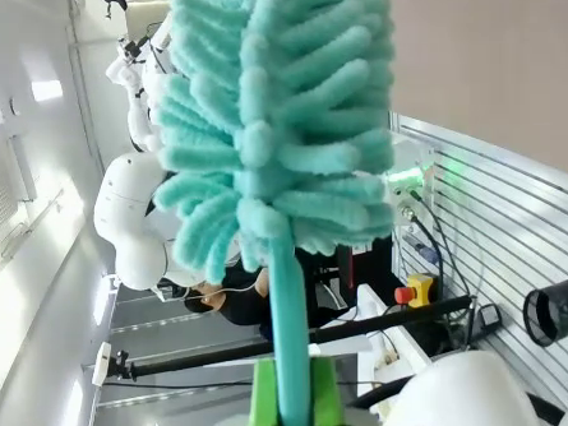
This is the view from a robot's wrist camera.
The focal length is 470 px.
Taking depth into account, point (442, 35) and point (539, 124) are 21.9 centimeters apart.
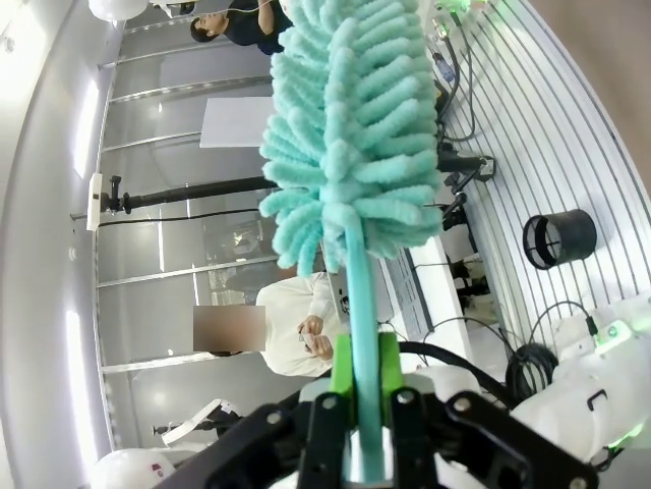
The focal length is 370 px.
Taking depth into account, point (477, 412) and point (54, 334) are 269.8 centimeters apart.
